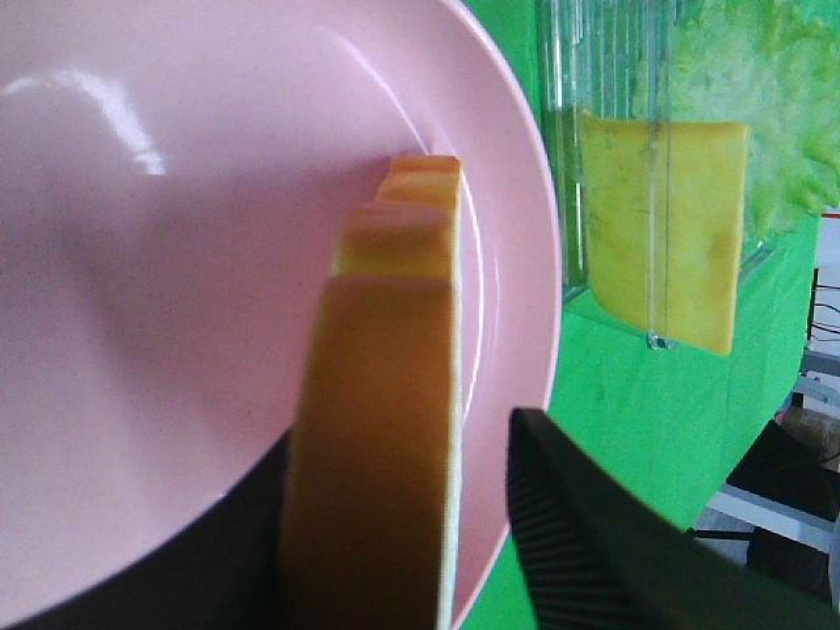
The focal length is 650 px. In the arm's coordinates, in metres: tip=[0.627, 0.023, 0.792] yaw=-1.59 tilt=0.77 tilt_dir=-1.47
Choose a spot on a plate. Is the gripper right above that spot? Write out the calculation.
Plate: pixel (190, 145)
Going straight down, the gripper lands at: (243, 361)
Offset right in the picture ~ -0.009 m
Offset up in the picture ~ 0.054 m
Picture right, in the arm's axes = (cos(yaw), sin(yaw)) = (cos(-1.59), sin(-1.59)) = (-0.019, -1.000)
Picture up, in the arm's axes = (-sin(yaw), cos(yaw)) = (1.000, -0.019)
Move = offset right * picture right + offset up * picture up = -0.009 * (-0.019, -1.000) + 0.054 * (1.000, -0.019) = (0.054, 0.008) m
Goal = tip + move = (0.627, 0.023) + (0.054, 0.008) = (0.681, 0.031) m
Length of the move = sqrt(0.054**2 + 0.008**2) = 0.055 m
Lined up (within 0.02 m)? 0.055 >= 0.02, so no
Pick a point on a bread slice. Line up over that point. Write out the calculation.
Bread slice: pixel (369, 524)
Going straight down, the gripper lands at: (243, 361)
Offset right in the picture ~ -0.037 m (as if seen from straight overhead; perspective puts the point's pixel right of the landing spot)
Offset up in the picture ~ 0.021 m (as if seen from straight overhead; perspective puts the point's pixel below the landing spot)
Picture right, in the arm's axes = (cos(yaw), sin(yaw)) = (cos(-1.59), sin(-1.59)) = (-0.019, -1.000)
Picture up, in the arm's axes = (-sin(yaw), cos(yaw)) = (1.000, -0.019)
Move = offset right * picture right + offset up * picture up = -0.037 * (-0.019, -1.000) + 0.021 * (1.000, -0.019) = (0.022, 0.037) m
Goal = tip + move = (0.627, 0.023) + (0.022, 0.037) = (0.649, 0.060) m
Length of the move = sqrt(0.022**2 + 0.037**2) = 0.043 m
Already lined up (within 0.02 m)? 0.043 >= 0.02, so no
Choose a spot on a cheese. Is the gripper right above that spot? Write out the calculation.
Cheese: pixel (687, 302)
Going straight down, the gripper lands at: (243, 361)
Offset right in the picture ~ 0.146 m
Offset up in the picture ~ -0.002 m
Picture right, in the arm's axes = (cos(yaw), sin(yaw)) = (cos(-1.59), sin(-1.59)) = (-0.019, -1.000)
Picture up, in the arm's axes = (-sin(yaw), cos(yaw)) = (1.000, -0.019)
Move = offset right * picture right + offset up * picture up = 0.146 * (-0.019, -1.000) + (-0.002) * (1.000, -0.019) = (-0.005, -0.146) m
Goal = tip + move = (0.627, 0.023) + (-0.005, -0.146) = (0.622, -0.123) m
Length of the move = sqrt((-0.005)**2 + (-0.146)**2) = 0.146 m
Lined up (within 0.02 m)? 0.146 >= 0.02, so no
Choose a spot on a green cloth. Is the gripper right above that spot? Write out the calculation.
Green cloth: pixel (666, 419)
Going straight down, the gripper lands at: (243, 361)
Offset right in the picture ~ 0.279 m
Offset up in the picture ~ -0.117 m
Picture right, in the arm's axes = (cos(yaw), sin(yaw)) = (cos(-1.59), sin(-1.59)) = (-0.019, -1.000)
Picture up, in the arm's axes = (-sin(yaw), cos(yaw)) = (1.000, -0.019)
Move = offset right * picture right + offset up * picture up = 0.279 * (-0.019, -1.000) + (-0.117) * (1.000, -0.019) = (-0.122, -0.277) m
Goal = tip + move = (0.627, 0.023) + (-0.122, -0.277) = (0.505, -0.254) m
Length of the move = sqrt((-0.122)**2 + (-0.277)**2) = 0.303 m
Lined up (within 0.02 m)? 0.303 >= 0.02, so no
